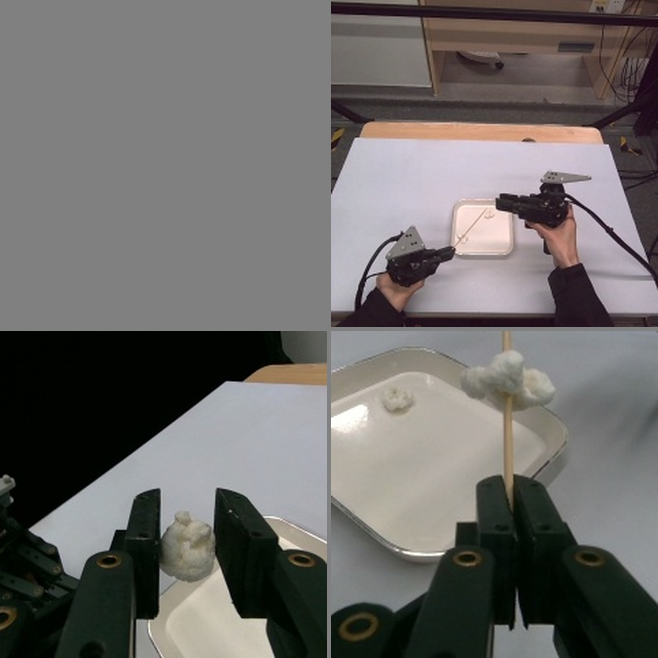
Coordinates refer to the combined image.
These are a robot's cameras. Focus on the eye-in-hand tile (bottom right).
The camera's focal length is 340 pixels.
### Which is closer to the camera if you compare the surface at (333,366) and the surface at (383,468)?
surface at (383,468)

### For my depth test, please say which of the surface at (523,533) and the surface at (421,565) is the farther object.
surface at (421,565)

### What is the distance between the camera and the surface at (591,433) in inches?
10.4

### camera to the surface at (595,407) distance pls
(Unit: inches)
11.5

